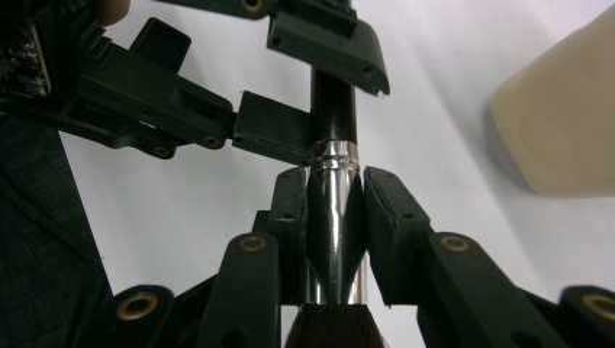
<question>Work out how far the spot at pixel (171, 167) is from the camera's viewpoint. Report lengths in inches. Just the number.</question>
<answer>8.6</answer>
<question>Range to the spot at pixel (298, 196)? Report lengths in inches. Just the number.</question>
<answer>3.1</answer>
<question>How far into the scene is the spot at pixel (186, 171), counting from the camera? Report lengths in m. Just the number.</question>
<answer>0.217</answer>
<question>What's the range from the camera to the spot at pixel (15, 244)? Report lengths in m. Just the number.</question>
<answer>0.355</answer>
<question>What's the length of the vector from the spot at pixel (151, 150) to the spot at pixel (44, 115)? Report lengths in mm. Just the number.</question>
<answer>35</answer>
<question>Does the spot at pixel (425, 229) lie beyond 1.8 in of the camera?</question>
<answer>yes</answer>
